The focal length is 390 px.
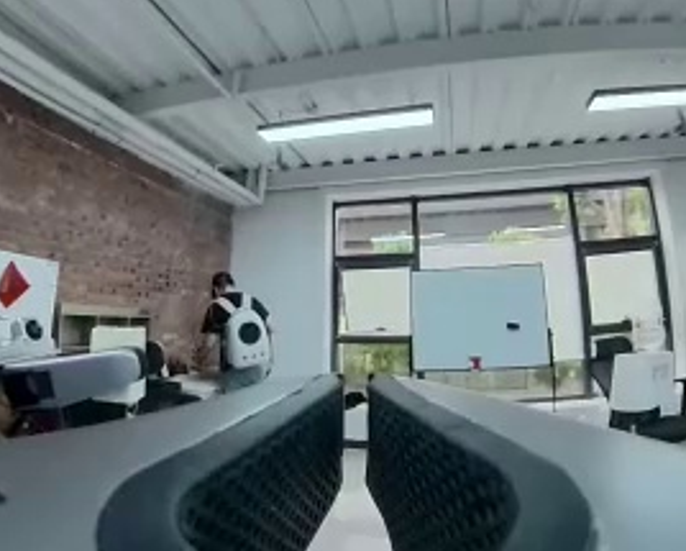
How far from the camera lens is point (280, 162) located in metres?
4.010

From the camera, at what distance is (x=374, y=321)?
4261 mm

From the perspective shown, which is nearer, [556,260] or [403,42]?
[403,42]

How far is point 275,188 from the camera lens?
165.55 inches

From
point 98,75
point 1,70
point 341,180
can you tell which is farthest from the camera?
point 341,180

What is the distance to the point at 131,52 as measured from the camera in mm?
2038

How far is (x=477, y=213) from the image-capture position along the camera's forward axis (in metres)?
3.993

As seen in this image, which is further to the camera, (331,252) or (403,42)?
(331,252)

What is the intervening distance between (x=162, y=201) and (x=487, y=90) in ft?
9.321

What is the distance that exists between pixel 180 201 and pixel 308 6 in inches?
91.15

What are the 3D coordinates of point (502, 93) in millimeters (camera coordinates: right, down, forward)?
(1214, -1318, 2563)

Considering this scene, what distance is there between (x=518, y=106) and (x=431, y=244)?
1.744m

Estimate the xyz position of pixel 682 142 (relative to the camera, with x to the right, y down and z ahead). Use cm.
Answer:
(350.1, -118.7, 307.8)

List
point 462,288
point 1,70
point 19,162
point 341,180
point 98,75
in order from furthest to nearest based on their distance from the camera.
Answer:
point 341,180 → point 462,288 → point 98,75 → point 19,162 → point 1,70

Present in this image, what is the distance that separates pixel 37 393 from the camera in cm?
22.5

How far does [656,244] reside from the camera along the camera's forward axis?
3.424 m

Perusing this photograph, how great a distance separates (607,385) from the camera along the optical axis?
2.590 metres

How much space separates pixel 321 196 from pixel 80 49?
2.743 metres

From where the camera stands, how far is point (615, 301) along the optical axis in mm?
3548

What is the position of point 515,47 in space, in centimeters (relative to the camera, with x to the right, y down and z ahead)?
(97.7, -122.6, 180.2)

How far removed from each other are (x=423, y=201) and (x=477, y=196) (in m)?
0.587

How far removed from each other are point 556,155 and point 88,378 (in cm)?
411.4

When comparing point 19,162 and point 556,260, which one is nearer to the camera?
point 19,162
